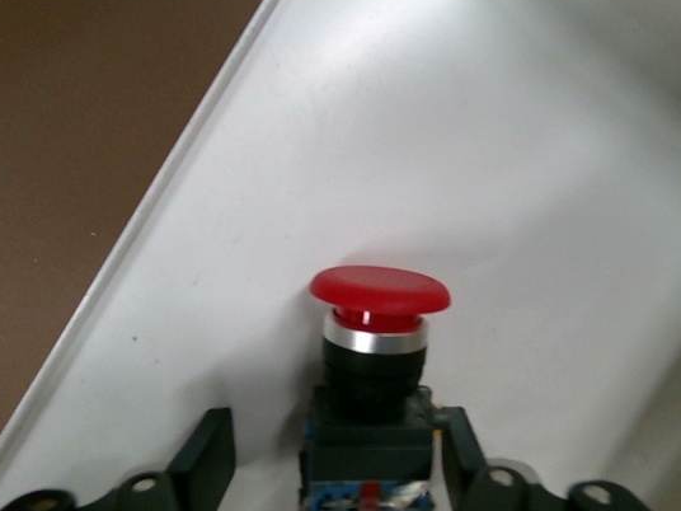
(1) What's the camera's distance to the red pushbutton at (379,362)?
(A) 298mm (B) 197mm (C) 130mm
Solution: (C)
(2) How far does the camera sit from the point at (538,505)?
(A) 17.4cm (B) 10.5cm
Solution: (B)
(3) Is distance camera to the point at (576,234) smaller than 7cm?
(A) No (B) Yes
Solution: (A)
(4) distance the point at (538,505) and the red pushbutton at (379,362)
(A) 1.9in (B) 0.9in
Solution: (A)
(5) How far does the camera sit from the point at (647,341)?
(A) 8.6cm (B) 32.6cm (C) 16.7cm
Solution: (C)
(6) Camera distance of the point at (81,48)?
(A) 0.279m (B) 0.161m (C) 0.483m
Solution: (A)
